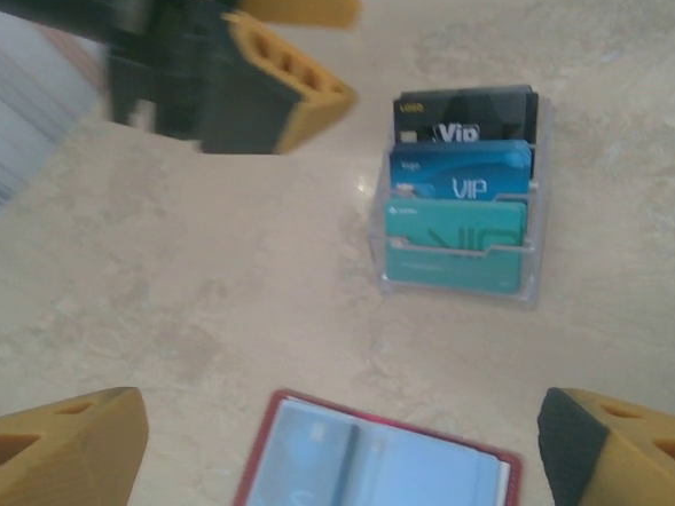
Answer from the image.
Estimate the camera's range to the open card holder at x=378, y=467. Report lengths in centimetres. Return JSON. -> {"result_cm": 26.0}
Find the depth of the spot at x=283, y=205. Report lengths in centimetres. Return JSON. -> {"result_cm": 40.2}
Depth-wise, which is further back, the spot at x=88, y=488 or the spot at x=94, y=325? Return JSON. -> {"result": "spot at x=94, y=325"}
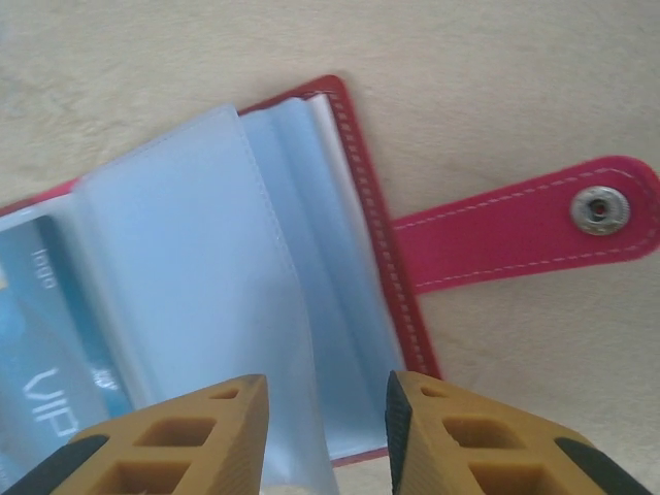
Estimate the camera's range to the blue card at x=41, y=372. Report lengths in centimetres. Return JSON. -> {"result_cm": 12.4}
Find the depth of the spot at x=284, y=243. Report lengths in centimetres. Return JSON. -> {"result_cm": 10.8}
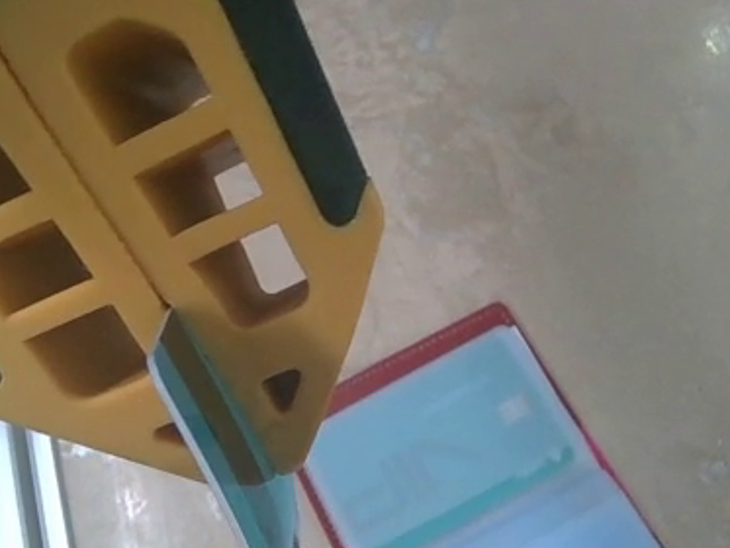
Estimate the camera's range to the spot at x=171, y=308. Report lengths in centimetres. Return JSON. -> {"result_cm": 8.0}
Find the depth of the spot at x=472, y=36. Report lengths in centimetres. Return JSON. -> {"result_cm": 37.8}
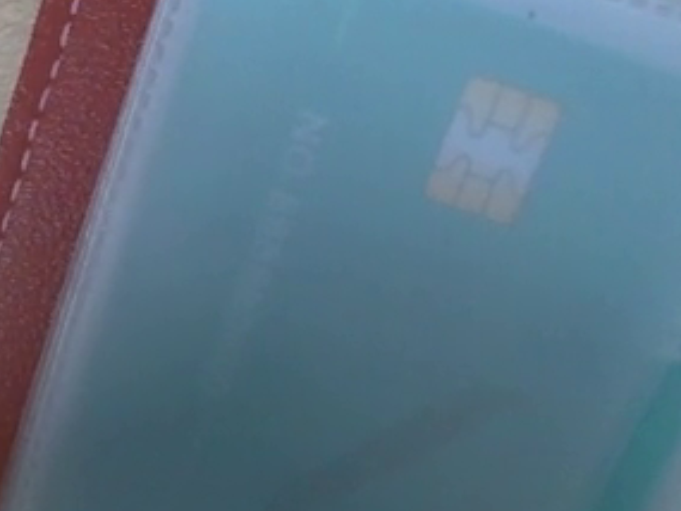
Estimate the camera's range to the teal credit card at x=438, y=347. Report lengths in centimetres. Return JSON. -> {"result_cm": 8.7}
Find the depth of the red card holder at x=37, y=204. Report lengths in centimetres. Return JSON. -> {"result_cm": 8.9}
